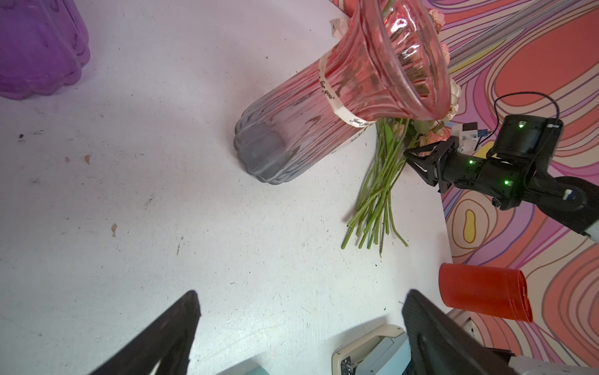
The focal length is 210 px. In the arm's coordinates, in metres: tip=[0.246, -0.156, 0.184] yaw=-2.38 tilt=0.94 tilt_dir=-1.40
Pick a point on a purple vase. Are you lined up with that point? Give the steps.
Purple vase: at (53, 63)
Spot straight below the gripper: (200, 271)
Error right in the image ≈ -0.134 m
Error up in the image ≈ 0.154 m
Image right, in the arm's axes = (cos(yaw), sin(yaw)) = (cos(-2.38), sin(-2.38)) = (-0.724, -0.690)
Image up, in the arm's axes = (-sin(yaw), cos(yaw)) = (0.690, -0.724)
Move = error right × image right + error up × image up = -0.134 × (-0.724, -0.690) + 0.154 × (0.690, -0.724) = (0.203, -0.019) m
Goal = tip + move = (0.246, -0.156) + (0.203, -0.019) = (0.449, -0.175) m
Length of the move = √(0.203² + (-0.019)²) = 0.204 m
Lined up (within 0.02 m)? 0.204 ≥ 0.02, so no
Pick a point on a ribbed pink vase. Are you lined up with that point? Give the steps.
Ribbed pink vase: at (387, 77)
Spot straight below the gripper: (200, 271)
Error right in the image ≈ 0.033 m
Error up in the image ≈ 0.107 m
Image right, in the arm's axes = (cos(yaw), sin(yaw)) = (cos(-2.38), sin(-2.38)) = (-0.724, -0.690)
Image up, in the arm's axes = (-sin(yaw), cos(yaw)) = (0.690, -0.724)
Move = error right × image right + error up × image up = 0.033 × (-0.724, -0.690) + 0.107 × (0.690, -0.724) = (0.050, -0.100) m
Goal = tip + move = (0.246, -0.156) + (0.050, -0.100) = (0.296, -0.256) m
Length of the move = √(0.050² + (-0.100)²) = 0.112 m
Lined up (within 0.02 m)? 0.112 ≥ 0.02, so no
